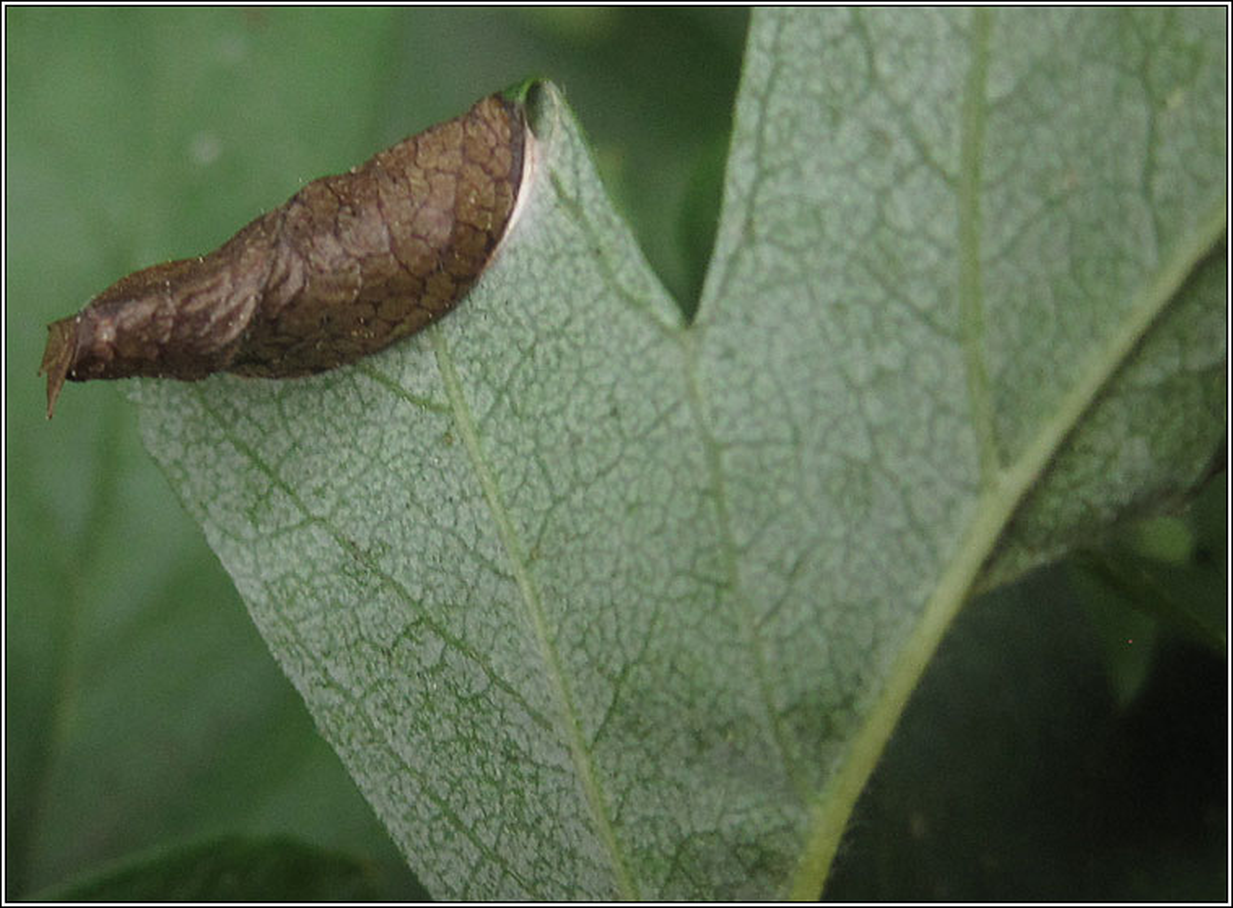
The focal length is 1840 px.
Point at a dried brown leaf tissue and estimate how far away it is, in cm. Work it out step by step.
Location: (318, 266)
Endpoints: (49, 388), (527, 163)
Span in pixels = √((527 - 49)² + (388 - 163)²) = 528 px
Real span ≈ 1.1 cm
Distance from the camera = focal length × real span / span in pixels = 1840 × 1.1 / 528 = 3.8 cm
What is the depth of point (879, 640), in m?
0.038
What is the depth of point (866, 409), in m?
0.037
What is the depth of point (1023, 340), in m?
0.036
